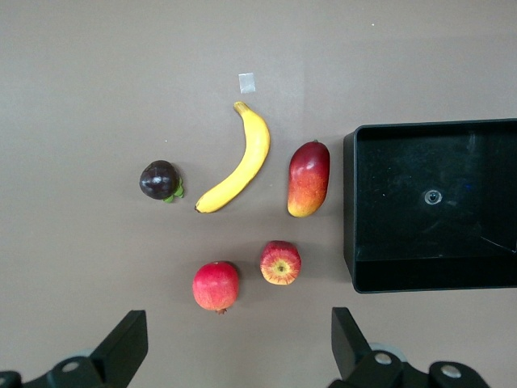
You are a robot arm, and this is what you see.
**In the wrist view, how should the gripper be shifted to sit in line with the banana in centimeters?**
4.1cm to the left, 4.5cm up

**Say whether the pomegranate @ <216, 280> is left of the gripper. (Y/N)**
Y

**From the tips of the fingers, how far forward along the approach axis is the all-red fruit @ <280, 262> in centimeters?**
~31.8cm

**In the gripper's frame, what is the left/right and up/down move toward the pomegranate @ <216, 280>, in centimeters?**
6.1cm to the left, 9.8cm down

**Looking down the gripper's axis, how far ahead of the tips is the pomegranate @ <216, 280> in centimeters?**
~32.3cm

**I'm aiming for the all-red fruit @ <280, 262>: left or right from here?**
right

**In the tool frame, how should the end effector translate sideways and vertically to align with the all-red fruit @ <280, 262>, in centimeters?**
4.0cm to the right, 6.6cm down

